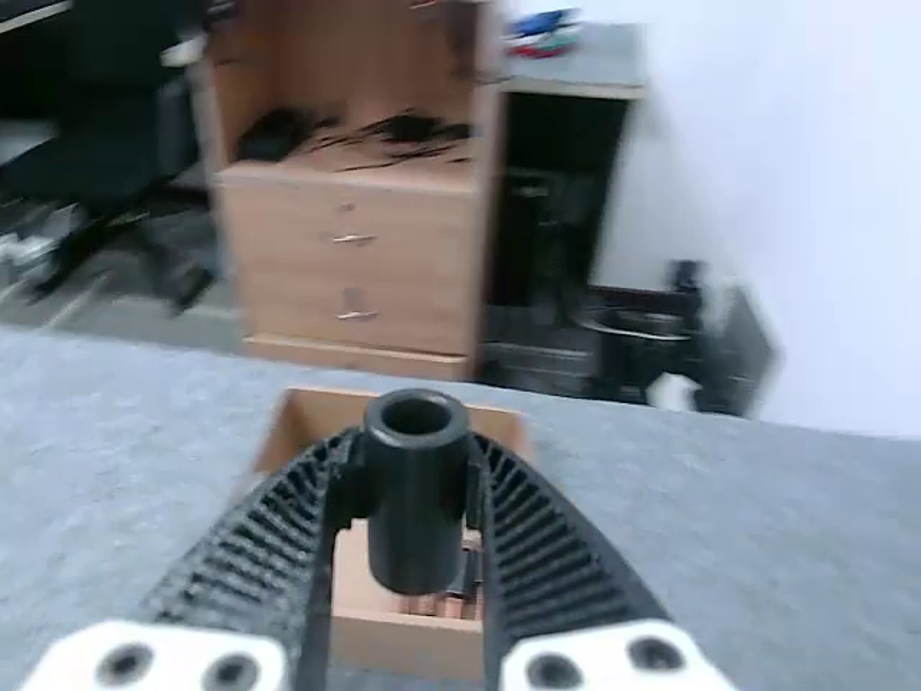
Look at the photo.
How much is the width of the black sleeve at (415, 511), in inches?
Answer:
0.7
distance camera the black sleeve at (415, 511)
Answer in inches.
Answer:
4.9
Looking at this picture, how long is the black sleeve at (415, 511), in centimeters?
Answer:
4.3
